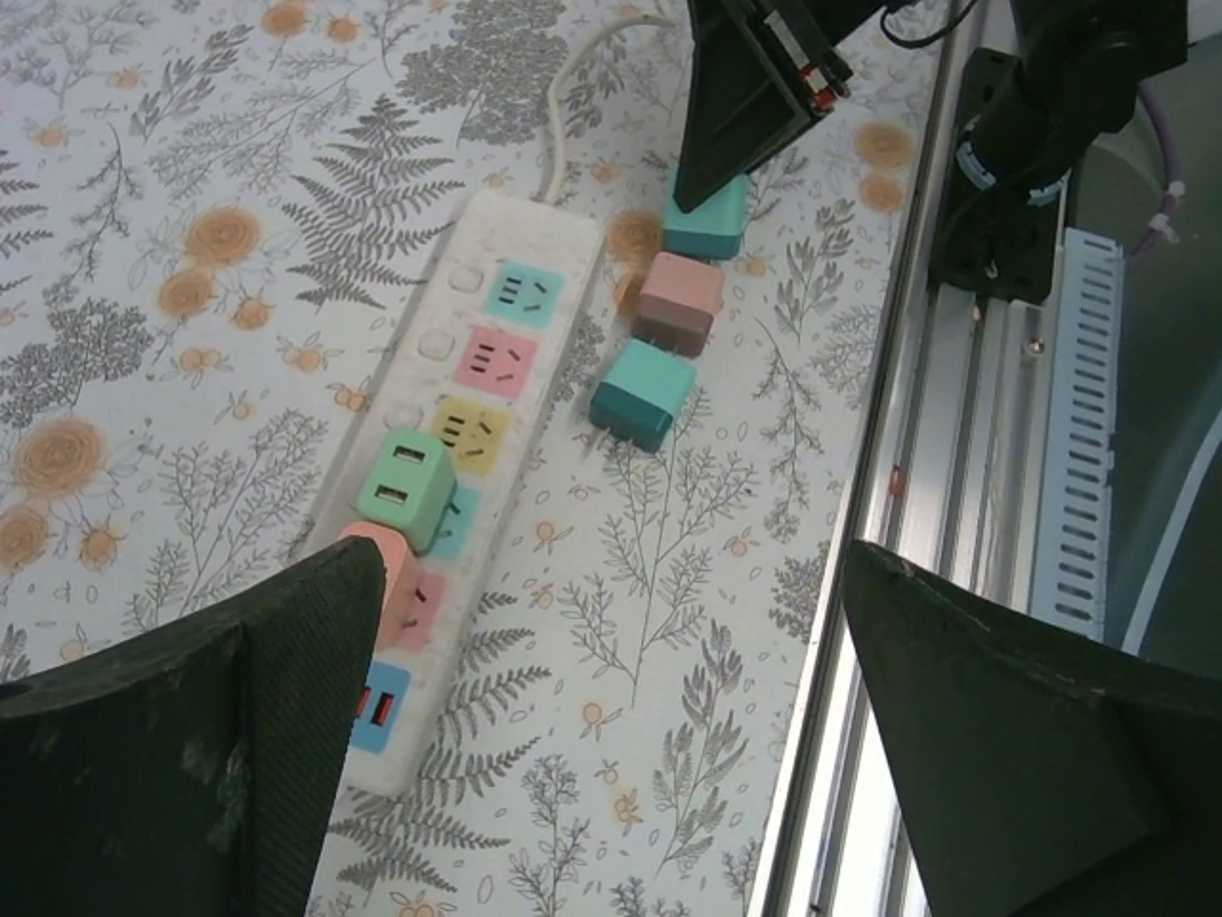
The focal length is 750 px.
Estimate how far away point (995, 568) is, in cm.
38.0
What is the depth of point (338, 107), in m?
0.464
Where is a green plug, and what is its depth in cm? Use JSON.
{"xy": [405, 490], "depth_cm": 29.5}
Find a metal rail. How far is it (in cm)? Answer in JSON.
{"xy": [944, 459], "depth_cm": 40.2}
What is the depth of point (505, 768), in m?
0.329
